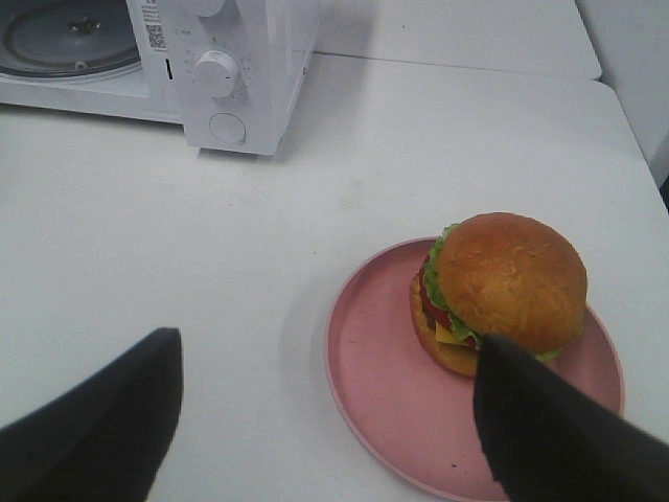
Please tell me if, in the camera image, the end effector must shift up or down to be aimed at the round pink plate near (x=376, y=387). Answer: down
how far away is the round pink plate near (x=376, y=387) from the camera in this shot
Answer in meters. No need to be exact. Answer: 0.37 m
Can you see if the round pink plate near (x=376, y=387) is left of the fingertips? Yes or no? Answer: no
